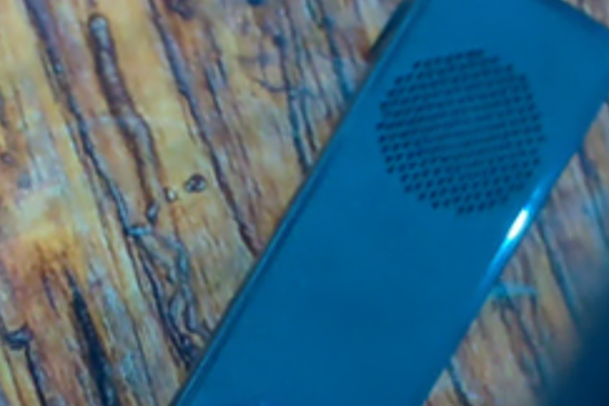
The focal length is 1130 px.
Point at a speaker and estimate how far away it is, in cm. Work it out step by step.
Position in the image: (497, 66)
Edge pixels: (282, 222), (465, 330)
Size in the image = sqrt((465 - 282)^2 + (330 - 222)^2) = 212 px
Physical size: about 5.8 cm
Distance = focal length * physical size / size in the image = 1130 * 5.8 / 212 = 30.9 cm
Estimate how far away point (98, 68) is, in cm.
34.7
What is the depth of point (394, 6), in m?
0.35
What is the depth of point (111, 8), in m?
0.35
